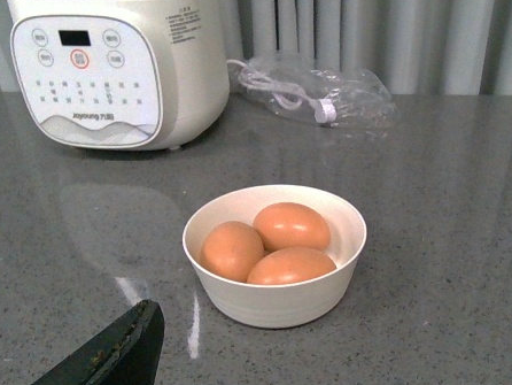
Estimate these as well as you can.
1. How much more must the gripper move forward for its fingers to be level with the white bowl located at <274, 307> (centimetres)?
about 12.2 cm
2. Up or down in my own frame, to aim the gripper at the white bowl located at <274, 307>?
down
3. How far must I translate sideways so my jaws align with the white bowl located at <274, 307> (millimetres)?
24 mm to the left
